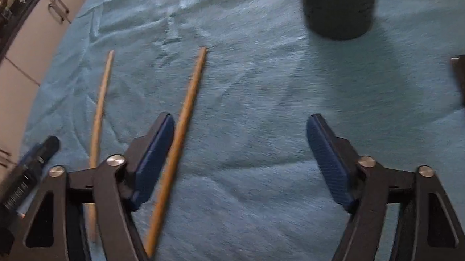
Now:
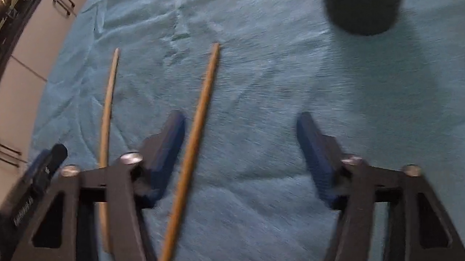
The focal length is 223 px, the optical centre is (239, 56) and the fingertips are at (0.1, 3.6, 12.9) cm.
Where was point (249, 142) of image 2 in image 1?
[230, 135]
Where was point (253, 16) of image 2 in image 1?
[238, 23]
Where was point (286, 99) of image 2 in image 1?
[265, 96]
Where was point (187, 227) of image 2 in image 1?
[171, 215]
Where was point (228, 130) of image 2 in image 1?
[212, 124]
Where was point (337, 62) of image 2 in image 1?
[313, 64]
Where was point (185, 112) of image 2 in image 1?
[173, 109]
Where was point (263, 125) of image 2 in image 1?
[244, 119]
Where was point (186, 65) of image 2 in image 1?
[176, 66]
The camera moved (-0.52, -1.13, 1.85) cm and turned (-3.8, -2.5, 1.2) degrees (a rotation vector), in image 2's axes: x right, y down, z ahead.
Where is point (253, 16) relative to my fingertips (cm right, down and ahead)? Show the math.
Same point in image 1: (238, 23)
Lens distortion: small
With the camera's turn undone = (238, 23) rotated by (3.8, 2.5, -1.2) degrees = (247, 8)
Shift in y = 8 − 16 = -8 px, too small to triangulate
Estimated depth ≈ 21.1 cm
Right of the camera = (x − centre x) × depth ÷ focal length = (253 − 239) × 21.1 ÷ 223 = 1.3 cm
Down from the camera = (y − centre y) × depth ÷ focal length = (16 − 56) × 21.1 ÷ 223 = -3.8 cm
Offset = (right, down, depth) − fingertips = (1.3, -3.8, 21.1) − (0.1, 3.6, 12.9) = (1.2, -7.4, 8.2) cm
Would the fingertips close on that exact spot? no
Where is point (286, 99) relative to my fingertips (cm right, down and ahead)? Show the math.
Same point in image 1: (265, 96)
Lens distortion: small
With the camera's turn undone = (265, 96) rotated by (3.8, 2.5, -1.2) degrees = (275, 80)
Shift in y = 80 − 99 = -19 px
Pixels from centre = 80 − 56 = 24 px
Depth = (focal length × move down − pixels from centre × move ahead) ÷ shift = (223 × (-1.13) − 24 × 1.85) ÷ (-19) = (-251.99 − 44.4) ÷ (-19) = -296.39 ÷ (-19) = 15.6 cm
Right of the camera = (x − centre x) × depth ÷ focal length = (286 − 239) × 15.6 ÷ 223 = 3.3 cm
Down from the camera = (y − centre y) × depth ÷ focal length = (99 − 56) × 15.6 ÷ 223 = 3.0 cm
Offset = (right, down, depth) − fingertips = (3.3, 3.0, 15.6) − (0.1, 3.6, 12.9) = (3.2, -0.6, 2.7) cm
Would the fingertips close on that exact spot? no
